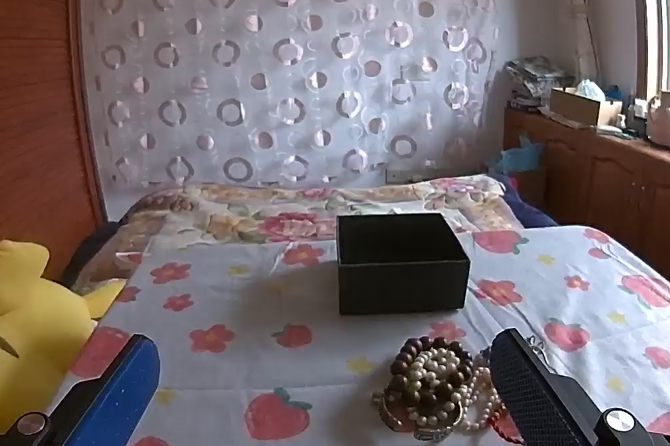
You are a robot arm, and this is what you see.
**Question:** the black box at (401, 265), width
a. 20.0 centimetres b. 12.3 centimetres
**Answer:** b

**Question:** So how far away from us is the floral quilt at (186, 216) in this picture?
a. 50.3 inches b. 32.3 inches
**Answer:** a

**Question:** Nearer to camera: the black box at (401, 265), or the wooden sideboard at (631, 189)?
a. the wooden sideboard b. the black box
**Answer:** b

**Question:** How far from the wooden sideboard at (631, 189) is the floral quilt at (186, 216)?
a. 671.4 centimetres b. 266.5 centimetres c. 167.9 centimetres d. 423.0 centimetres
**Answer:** c

